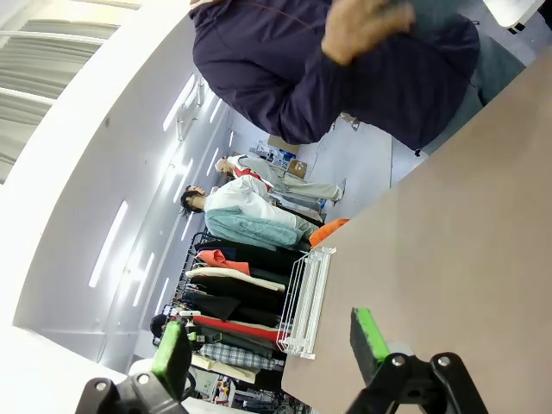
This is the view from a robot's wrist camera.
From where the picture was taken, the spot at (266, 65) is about 0.568 meters away.
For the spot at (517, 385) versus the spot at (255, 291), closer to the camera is the spot at (517, 385).
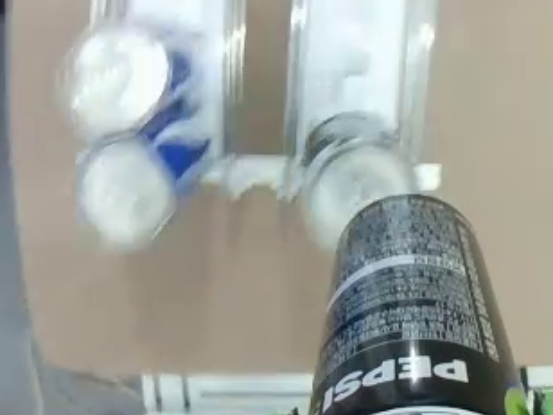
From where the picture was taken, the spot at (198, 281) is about 0.467 meters away.
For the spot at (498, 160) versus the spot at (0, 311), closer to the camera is the spot at (498, 160).
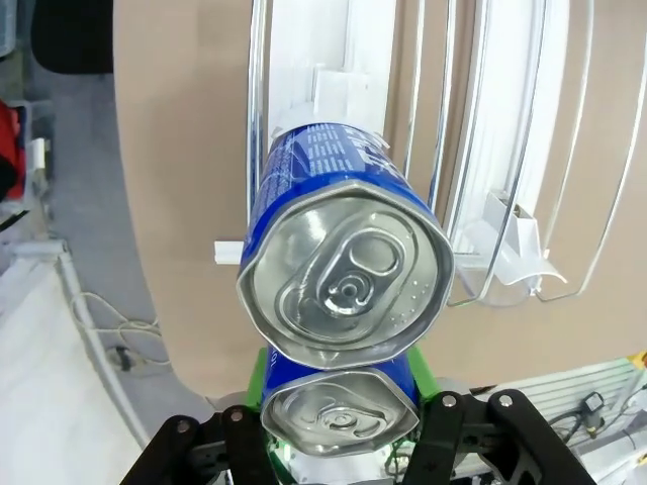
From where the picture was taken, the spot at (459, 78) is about 0.188 meters away.
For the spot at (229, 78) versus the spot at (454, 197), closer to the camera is the spot at (229, 78).
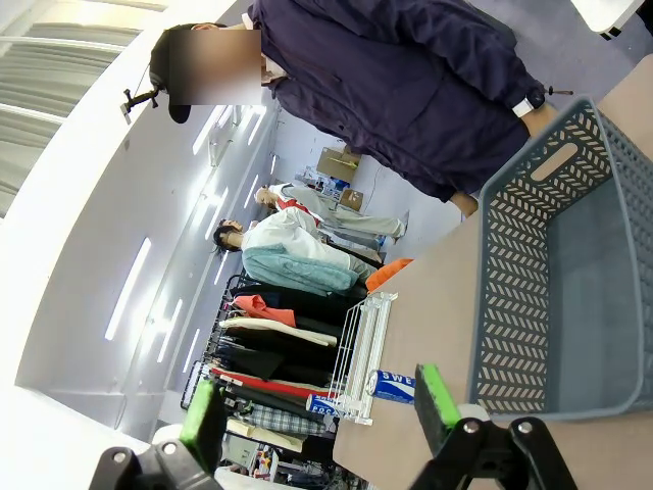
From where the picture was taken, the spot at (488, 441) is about 0.096 meters away.
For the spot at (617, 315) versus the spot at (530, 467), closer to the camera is the spot at (530, 467).
